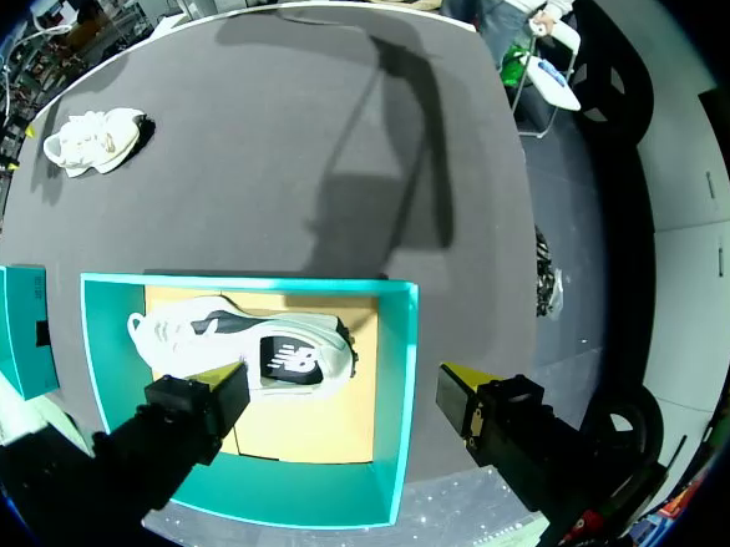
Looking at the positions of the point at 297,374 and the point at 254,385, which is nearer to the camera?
the point at 254,385

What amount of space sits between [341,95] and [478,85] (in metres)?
0.28

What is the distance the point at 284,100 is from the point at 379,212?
24.2 cm

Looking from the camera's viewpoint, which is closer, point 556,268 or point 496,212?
point 496,212

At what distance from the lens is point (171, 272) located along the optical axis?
31.2cm

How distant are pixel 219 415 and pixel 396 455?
0.705ft

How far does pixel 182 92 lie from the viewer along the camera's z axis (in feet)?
1.03

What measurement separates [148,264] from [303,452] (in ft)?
1.23

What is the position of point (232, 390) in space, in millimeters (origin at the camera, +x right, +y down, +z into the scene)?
(-50, 45, 84)

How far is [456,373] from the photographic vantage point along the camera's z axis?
0.312 feet

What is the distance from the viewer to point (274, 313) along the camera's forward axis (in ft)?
1.07

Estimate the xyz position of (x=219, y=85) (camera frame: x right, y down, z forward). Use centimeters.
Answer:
(-25.3, -33.5, 32.5)

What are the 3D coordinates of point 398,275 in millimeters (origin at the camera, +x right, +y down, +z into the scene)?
(45, 3, 356)

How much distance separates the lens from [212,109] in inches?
12.75

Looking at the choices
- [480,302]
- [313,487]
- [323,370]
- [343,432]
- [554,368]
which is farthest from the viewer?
[554,368]

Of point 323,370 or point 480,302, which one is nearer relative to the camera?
point 323,370

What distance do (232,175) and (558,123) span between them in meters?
2.25

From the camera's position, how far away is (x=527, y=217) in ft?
1.28

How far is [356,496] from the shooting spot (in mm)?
255

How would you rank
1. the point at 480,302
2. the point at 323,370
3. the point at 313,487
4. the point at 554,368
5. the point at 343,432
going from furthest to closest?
the point at 554,368 > the point at 480,302 > the point at 343,432 > the point at 313,487 > the point at 323,370

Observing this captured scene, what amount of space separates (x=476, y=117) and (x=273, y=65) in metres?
0.38

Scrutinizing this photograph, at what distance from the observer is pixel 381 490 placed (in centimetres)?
26.0

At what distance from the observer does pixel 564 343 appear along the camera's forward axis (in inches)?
51.58
